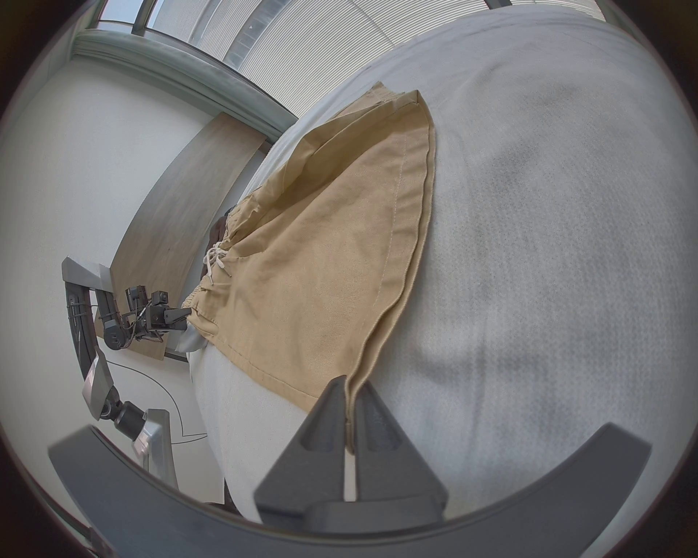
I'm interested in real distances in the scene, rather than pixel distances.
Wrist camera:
Between the spot at (447, 119) and the spot at (202, 330), how far is it? Spell it out.
=> Forty-three centimetres
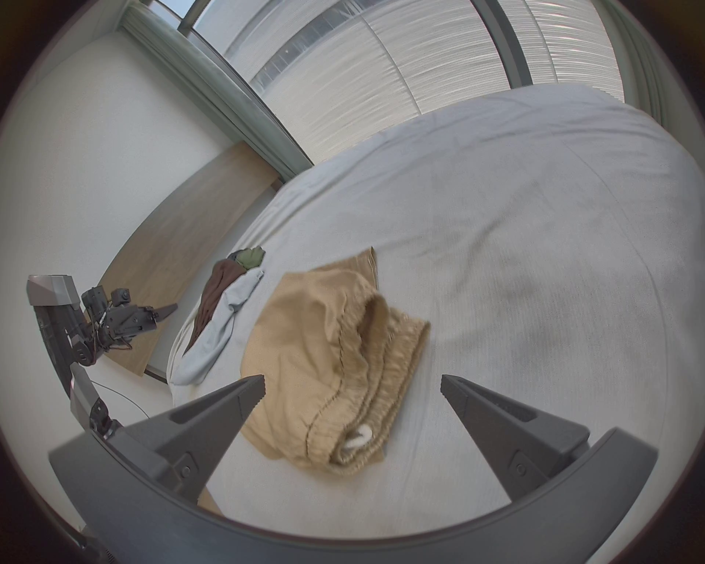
Between the spot at (329, 262) and the spot at (358, 229), how far is it? Spell it out.
=> Eight centimetres
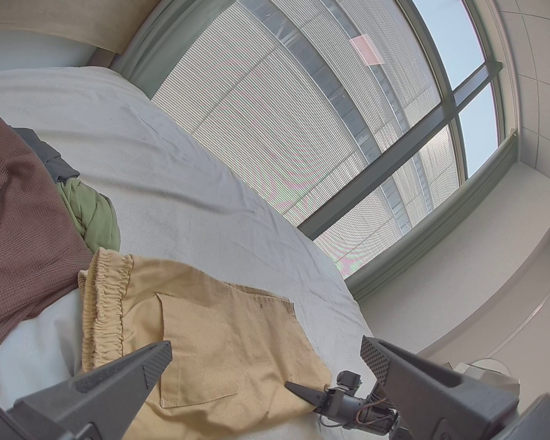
Between the spot at (370, 178) and the spot at (305, 59), how far is it? Spell it out.
=> Eighty-nine centimetres
